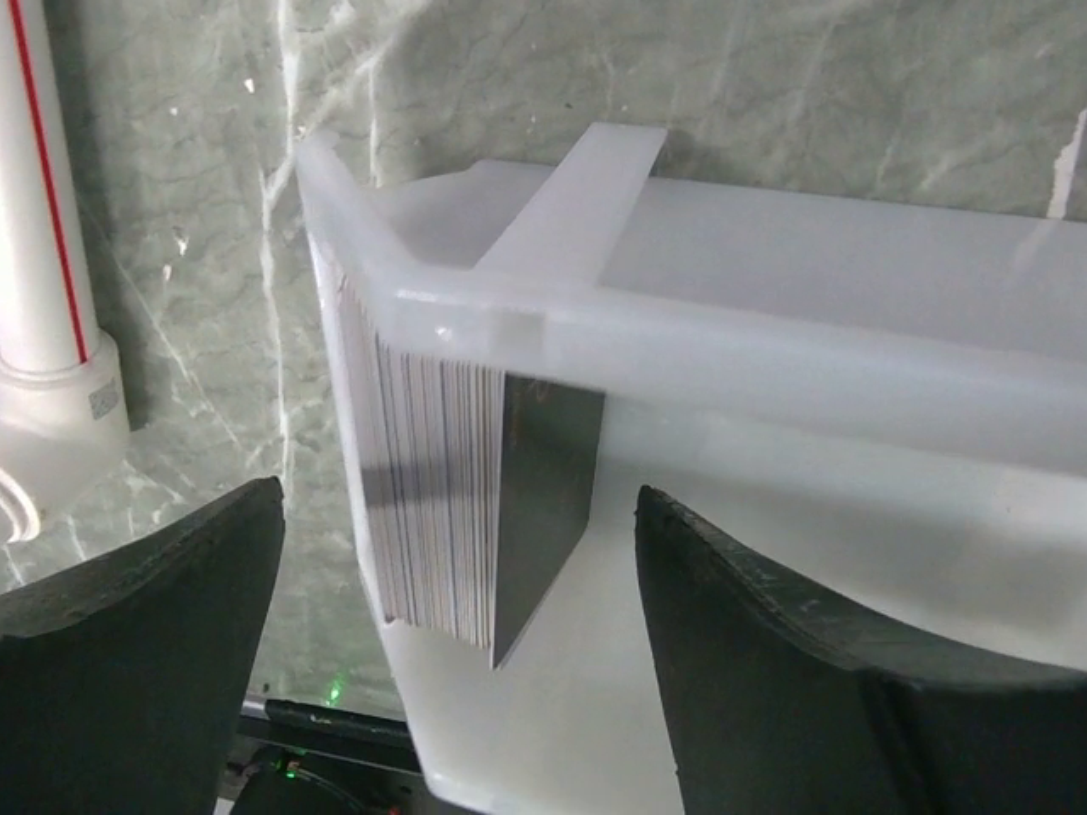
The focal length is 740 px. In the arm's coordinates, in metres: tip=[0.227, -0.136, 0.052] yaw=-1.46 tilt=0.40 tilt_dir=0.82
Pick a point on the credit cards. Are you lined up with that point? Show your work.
Credit cards: pixel (440, 493)
Where the gripper would land: (457, 498)
Error right in the image ≈ 0.001 m
Error up in the image ≈ 0.011 m
Image right, in the arm's axes = (cos(yaw), sin(yaw)) = (cos(-1.46), sin(-1.46)) = (0.111, -0.994)
Image up, in the arm's axes = (-sin(yaw), cos(yaw)) = (0.994, 0.111)
Move = error right · image right + error up · image up = 0.001 · (0.111, -0.994) + 0.011 · (0.994, 0.111) = (0.011, 0.000) m
Goal = tip + move = (0.227, -0.136) + (0.011, 0.000) = (0.238, -0.136) m
Distance to move = √(0.011² + 0.000²) = 0.011 m
Lined up (within 0.02 m)? 0.011 < 0.02, so yes
